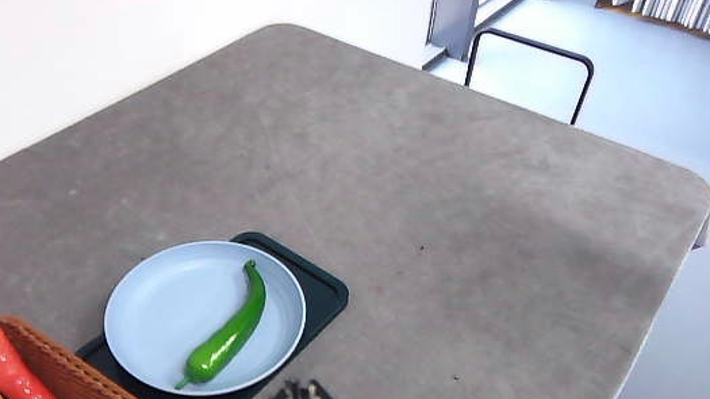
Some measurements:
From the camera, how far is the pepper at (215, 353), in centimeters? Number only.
59.9

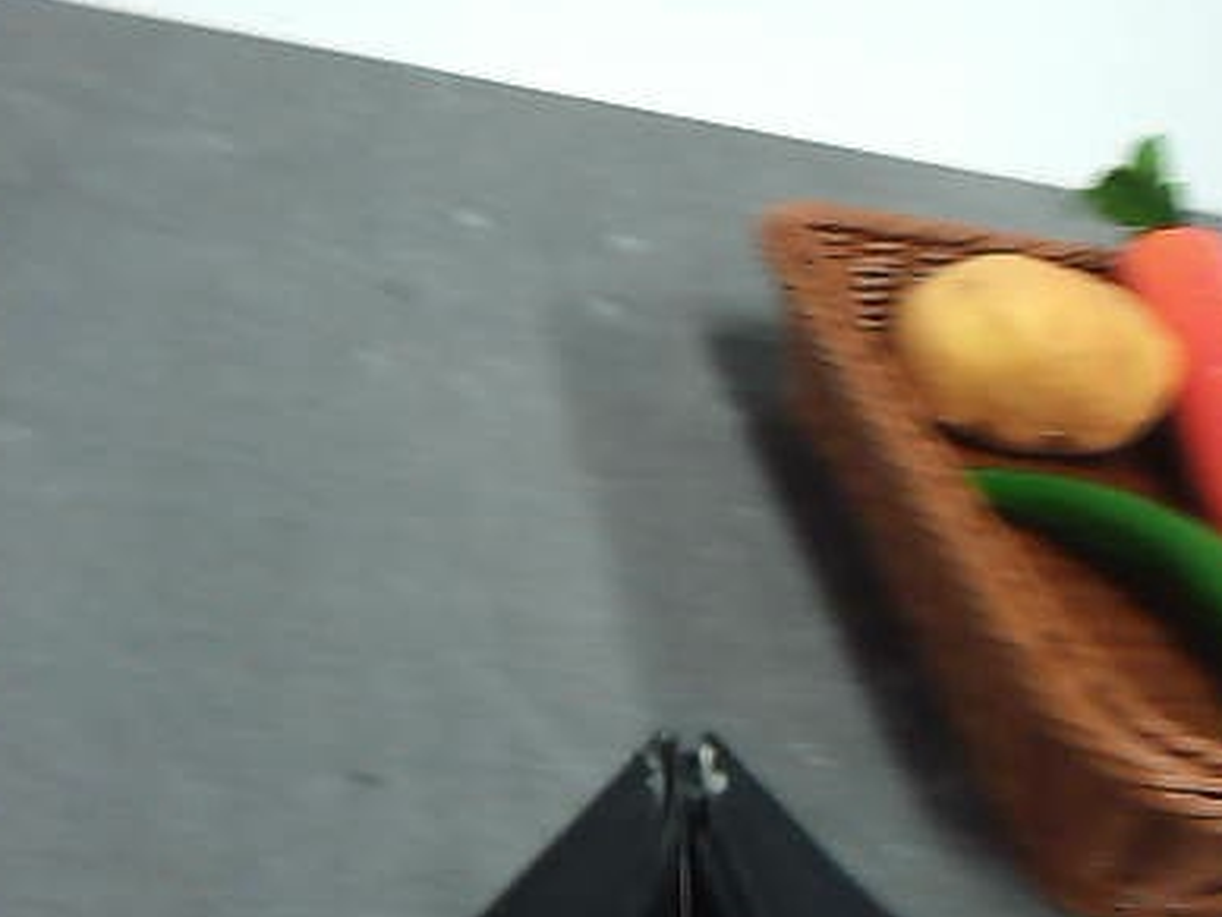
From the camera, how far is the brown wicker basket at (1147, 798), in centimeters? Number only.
26.3

